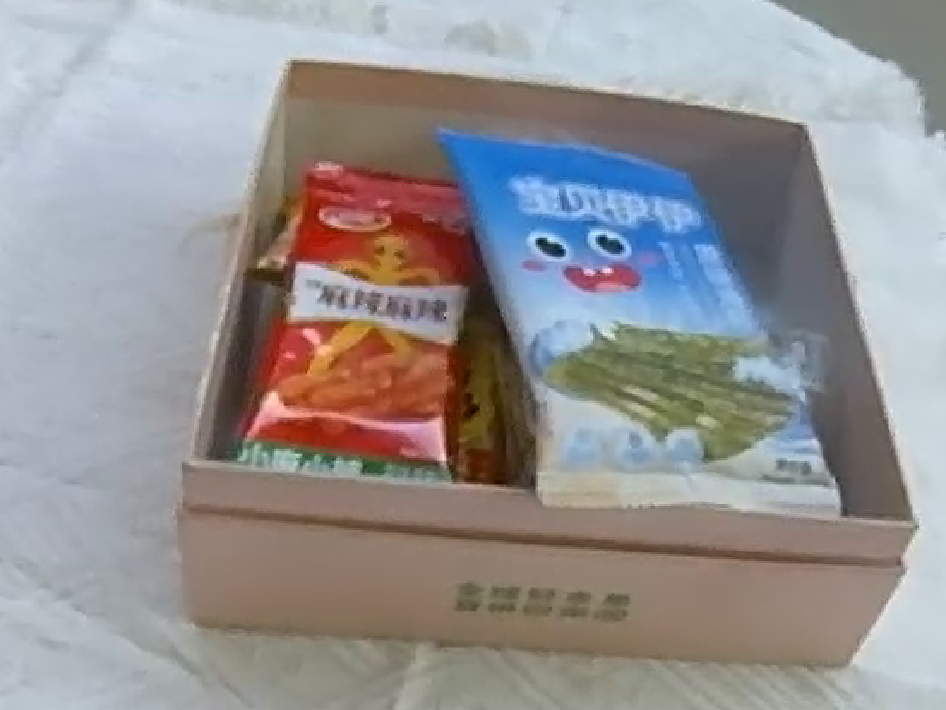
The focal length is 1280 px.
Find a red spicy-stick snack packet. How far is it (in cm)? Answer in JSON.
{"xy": [360, 374], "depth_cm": 35.0}
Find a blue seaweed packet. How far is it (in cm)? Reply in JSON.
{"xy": [664, 390], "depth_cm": 33.6}
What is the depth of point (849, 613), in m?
0.362
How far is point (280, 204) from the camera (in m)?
0.423
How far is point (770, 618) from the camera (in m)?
0.360
